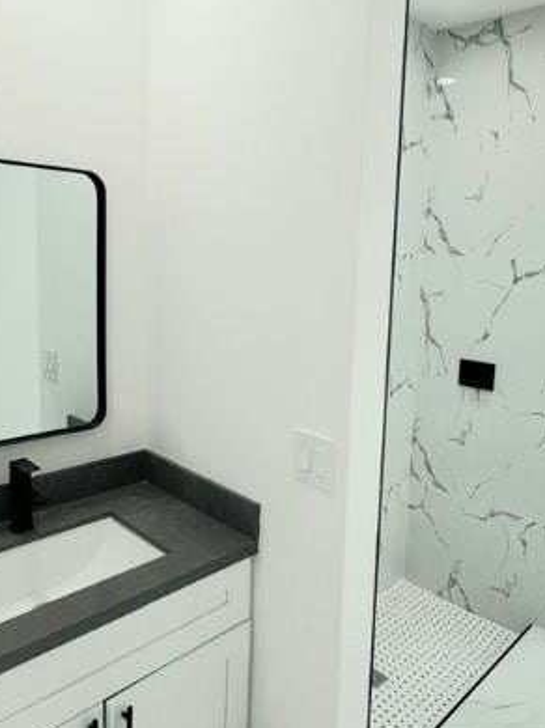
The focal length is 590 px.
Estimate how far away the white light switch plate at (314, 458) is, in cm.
138.5
